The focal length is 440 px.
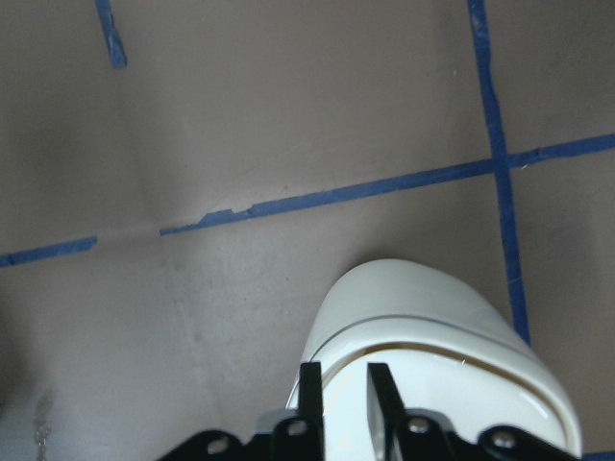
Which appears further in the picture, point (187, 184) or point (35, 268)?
point (35, 268)

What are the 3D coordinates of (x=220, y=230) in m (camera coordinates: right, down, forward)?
(-0.069, 0.003, 0.330)

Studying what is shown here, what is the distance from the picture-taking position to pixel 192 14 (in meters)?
0.298

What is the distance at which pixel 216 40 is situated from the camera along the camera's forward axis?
0.985 ft

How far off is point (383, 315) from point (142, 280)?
0.219 meters

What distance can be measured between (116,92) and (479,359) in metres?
0.291

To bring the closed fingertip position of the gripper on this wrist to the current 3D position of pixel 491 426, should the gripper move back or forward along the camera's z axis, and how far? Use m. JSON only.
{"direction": "back", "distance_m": 0.049}

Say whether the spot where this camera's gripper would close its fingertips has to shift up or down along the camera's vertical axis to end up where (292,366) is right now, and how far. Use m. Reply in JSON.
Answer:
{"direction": "down", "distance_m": 0.049}

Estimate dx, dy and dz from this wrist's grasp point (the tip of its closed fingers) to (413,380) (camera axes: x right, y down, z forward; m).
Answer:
(0.032, 0.005, 0.029)

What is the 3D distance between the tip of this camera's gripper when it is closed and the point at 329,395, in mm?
41

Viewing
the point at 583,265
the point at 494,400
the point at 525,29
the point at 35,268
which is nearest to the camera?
the point at 494,400

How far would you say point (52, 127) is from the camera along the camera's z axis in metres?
0.329

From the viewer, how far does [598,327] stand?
0.313 meters

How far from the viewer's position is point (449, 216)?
308 mm

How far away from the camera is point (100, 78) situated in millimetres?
316

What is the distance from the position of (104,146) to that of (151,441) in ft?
0.820

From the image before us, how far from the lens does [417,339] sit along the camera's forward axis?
188 millimetres

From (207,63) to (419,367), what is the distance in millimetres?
239

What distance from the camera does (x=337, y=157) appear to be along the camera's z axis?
1.011 feet

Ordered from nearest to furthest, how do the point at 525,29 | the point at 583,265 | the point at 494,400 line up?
the point at 494,400
the point at 525,29
the point at 583,265

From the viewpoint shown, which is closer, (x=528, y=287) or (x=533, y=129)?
(x=533, y=129)

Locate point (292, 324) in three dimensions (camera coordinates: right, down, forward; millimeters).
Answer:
(-16, 74, 340)

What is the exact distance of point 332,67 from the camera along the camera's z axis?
29.5 centimetres

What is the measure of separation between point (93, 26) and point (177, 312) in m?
0.216

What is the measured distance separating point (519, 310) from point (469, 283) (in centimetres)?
4.1

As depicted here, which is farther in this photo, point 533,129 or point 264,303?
point 264,303

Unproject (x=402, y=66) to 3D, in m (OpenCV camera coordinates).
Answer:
(0.058, -0.105, 0.290)
